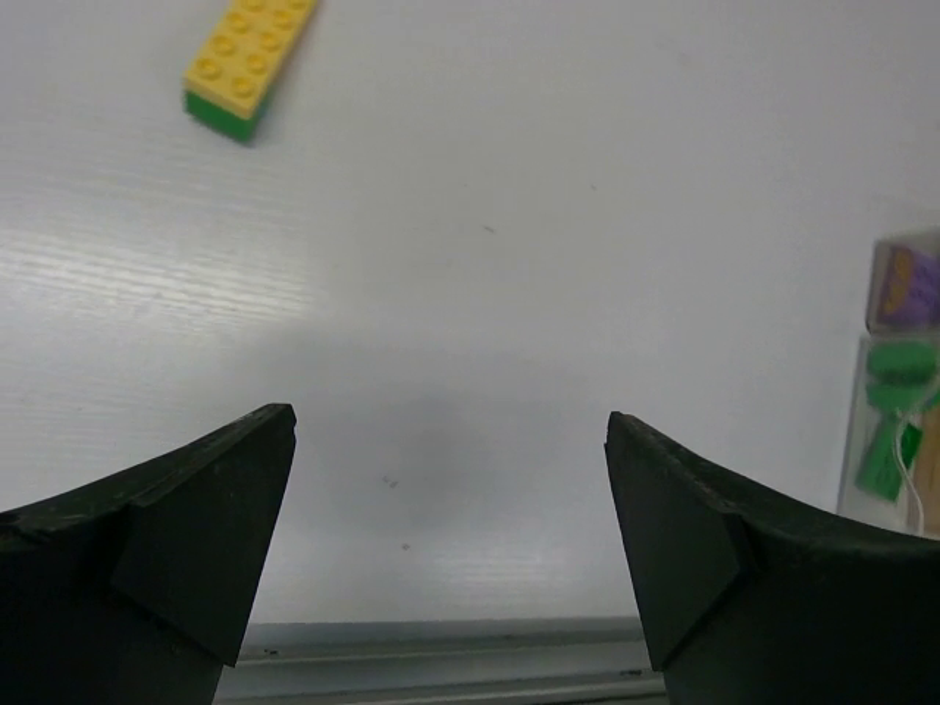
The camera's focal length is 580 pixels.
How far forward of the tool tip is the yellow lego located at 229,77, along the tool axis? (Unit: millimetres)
About 191 millimetres.
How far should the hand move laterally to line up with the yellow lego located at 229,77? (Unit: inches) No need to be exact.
I'd say 4 inches left.
